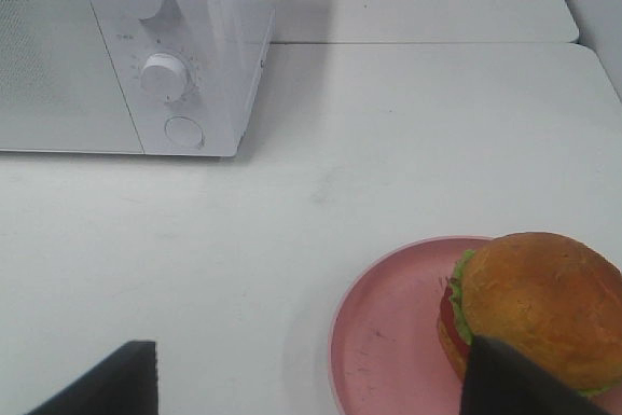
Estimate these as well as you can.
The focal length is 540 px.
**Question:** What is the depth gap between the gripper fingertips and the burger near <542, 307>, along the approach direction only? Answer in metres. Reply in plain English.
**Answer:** The forward offset of the burger near <542, 307> from the gripper's fingertips along the gripper's pointing direction is 0.169 metres.

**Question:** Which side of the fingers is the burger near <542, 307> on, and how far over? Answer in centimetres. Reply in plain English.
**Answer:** The arm's lateral step to align the jaws with the burger near <542, 307> is 13.5 centimetres right.

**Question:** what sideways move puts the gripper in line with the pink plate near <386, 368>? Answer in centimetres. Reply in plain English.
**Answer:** The TCP must translate sideways to align with the pink plate near <386, 368>, by 5.9 centimetres right.

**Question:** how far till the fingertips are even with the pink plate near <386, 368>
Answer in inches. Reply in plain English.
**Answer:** The axial distance from the jaws to the pink plate near <386, 368> is 9.0 inches.

